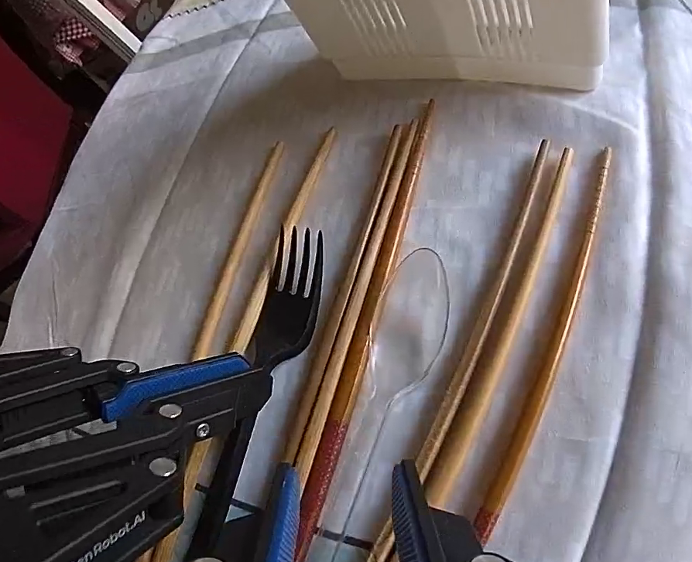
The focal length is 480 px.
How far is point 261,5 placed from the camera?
31.2cm

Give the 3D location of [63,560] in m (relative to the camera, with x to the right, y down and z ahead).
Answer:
(-0.058, 0.053, 0.071)

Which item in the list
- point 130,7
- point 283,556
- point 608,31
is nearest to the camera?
point 283,556

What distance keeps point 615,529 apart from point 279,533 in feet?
0.35

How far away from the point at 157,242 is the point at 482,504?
205mm

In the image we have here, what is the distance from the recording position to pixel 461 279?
0.17 m

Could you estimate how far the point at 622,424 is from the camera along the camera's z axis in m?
0.13

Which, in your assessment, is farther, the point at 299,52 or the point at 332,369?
the point at 299,52

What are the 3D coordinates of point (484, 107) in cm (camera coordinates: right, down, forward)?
(6.0, -7.9, 19.6)

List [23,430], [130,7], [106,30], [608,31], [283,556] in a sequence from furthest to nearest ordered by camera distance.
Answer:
[130,7]
[106,30]
[608,31]
[23,430]
[283,556]

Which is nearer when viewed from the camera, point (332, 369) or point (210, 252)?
point (332, 369)

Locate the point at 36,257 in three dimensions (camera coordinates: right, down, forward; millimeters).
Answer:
(-230, -27, 305)

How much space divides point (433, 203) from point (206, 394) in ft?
0.37

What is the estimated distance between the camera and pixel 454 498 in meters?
0.14

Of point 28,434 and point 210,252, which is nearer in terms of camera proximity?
point 28,434

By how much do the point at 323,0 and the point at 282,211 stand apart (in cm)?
9.9

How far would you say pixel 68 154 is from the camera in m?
1.05

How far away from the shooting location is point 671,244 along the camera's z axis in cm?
14.2

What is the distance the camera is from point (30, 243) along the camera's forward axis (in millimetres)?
903

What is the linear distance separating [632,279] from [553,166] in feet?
0.18

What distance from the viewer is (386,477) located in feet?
0.49

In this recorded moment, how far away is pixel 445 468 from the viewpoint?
0.464 ft

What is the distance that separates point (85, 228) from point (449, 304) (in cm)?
24.5
